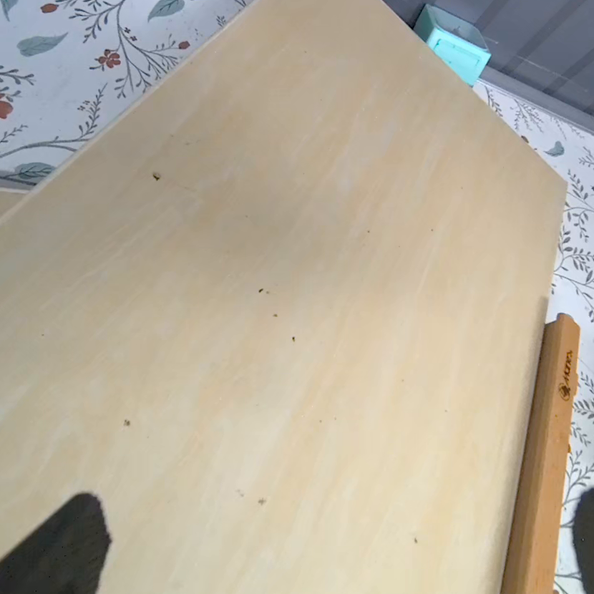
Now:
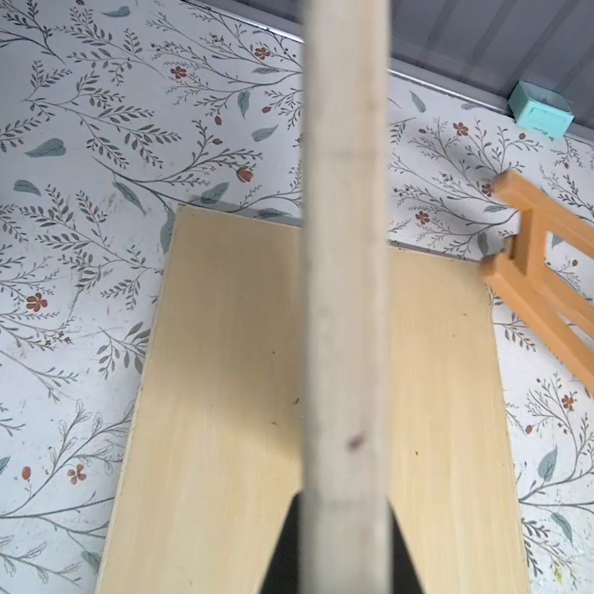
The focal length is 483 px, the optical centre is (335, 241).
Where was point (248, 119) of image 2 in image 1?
[15, 20]
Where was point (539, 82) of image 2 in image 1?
[455, 10]
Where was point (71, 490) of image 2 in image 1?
out of view
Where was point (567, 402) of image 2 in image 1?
hidden
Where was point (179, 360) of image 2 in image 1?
out of view
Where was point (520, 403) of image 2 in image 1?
hidden
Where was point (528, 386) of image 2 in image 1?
hidden
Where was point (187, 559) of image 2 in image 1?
out of view
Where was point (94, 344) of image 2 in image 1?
out of view
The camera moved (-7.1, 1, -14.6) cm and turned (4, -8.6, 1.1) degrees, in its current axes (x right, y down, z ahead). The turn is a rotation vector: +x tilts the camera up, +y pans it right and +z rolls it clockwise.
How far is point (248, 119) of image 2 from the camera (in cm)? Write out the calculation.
Match in image 1: (15, 20)
Lens distortion: small, but non-square pixels can throw off triangulation
Depth ≈ 49.3 cm
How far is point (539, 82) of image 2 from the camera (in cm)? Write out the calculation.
Match in image 1: (455, 10)
Lens distortion: small, but non-square pixels can throw off triangulation
Depth ≈ 58.4 cm
